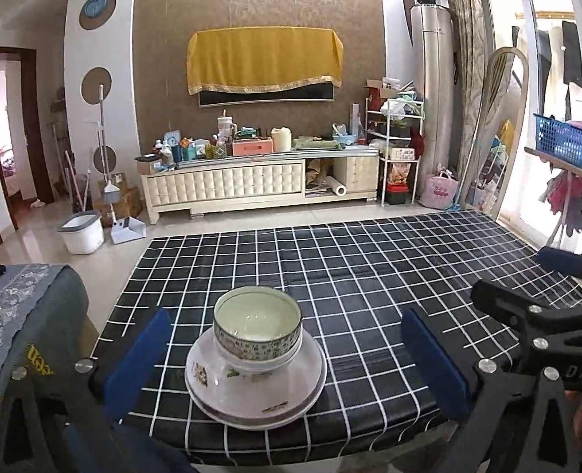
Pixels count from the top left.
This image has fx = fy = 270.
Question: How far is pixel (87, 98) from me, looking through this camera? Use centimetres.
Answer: 144.7 cm from the camera.

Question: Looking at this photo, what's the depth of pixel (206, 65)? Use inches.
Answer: Approximately 60.0 in.

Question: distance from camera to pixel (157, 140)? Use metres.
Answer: Around 1.707 m.

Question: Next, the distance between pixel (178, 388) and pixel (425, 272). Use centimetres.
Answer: Somewhere around 51.0 cm.

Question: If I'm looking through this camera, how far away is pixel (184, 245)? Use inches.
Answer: It's roughly 25.5 in from the lens.

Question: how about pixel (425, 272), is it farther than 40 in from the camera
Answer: no

